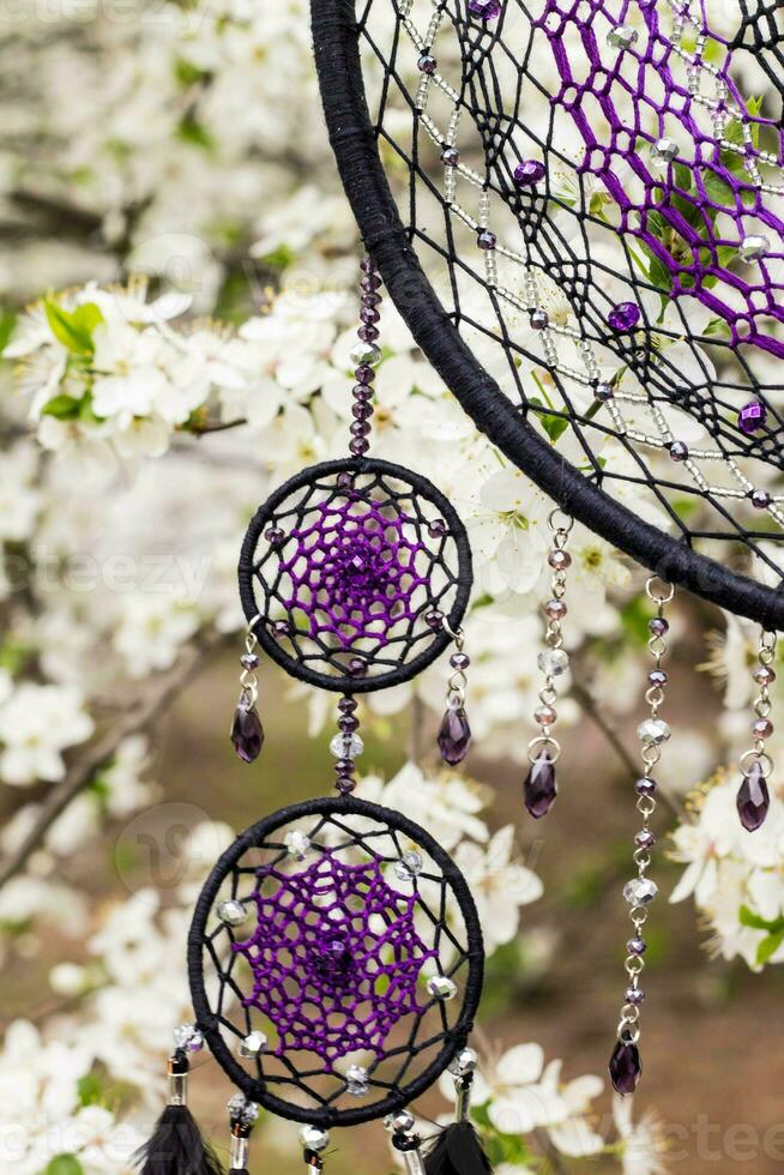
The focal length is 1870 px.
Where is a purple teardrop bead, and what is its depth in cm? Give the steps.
Position in the image: (753, 799)
Edge pixels: (752, 831), (757, 760)
Apparent span = √((757 - 752)² + (831 - 760)²) = 71 px
Actual span ≈ 1.5 cm
Distance from the camera = focal length × actual span / apparent span = 1870 × 1.5 / 71 = 39.5 cm
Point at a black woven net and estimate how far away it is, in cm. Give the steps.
Position in the image: (336, 960)
Edge pixels: (329, 1124), (343, 800)
Apparent span = √((343 - 329)² + (1124 - 800)²) = 324 px
Actual span ≈ 7.1 cm
Distance from the camera = focal length × actual span / apparent span = 1870 × 7.1 / 324 = 41.0 cm
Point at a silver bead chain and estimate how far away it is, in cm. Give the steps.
Position in the image: (646, 811)
Edge pixels: (628, 1041), (657, 580)
Apparent span = √((657 - 628)² + (1041 - 580)²) = 462 px
Actual span ≈ 9.9 cm
Distance from the camera = focal length × actual span / apparent span = 1870 × 9.9 / 462 = 40.1 cm
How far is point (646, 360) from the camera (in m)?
0.39
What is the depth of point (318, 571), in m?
0.42
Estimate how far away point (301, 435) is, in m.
0.52
